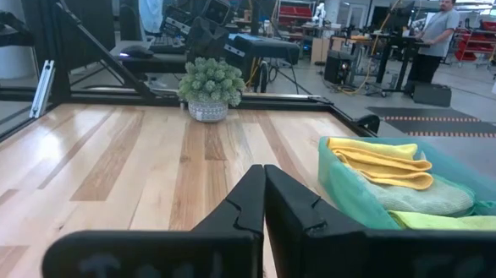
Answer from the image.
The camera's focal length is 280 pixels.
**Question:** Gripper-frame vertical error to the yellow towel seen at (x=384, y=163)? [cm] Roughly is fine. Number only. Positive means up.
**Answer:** -13

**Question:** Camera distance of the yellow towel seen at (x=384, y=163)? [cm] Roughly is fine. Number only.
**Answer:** 40

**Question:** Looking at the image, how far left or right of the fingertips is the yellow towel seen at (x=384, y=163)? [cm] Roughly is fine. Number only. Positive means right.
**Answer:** 21

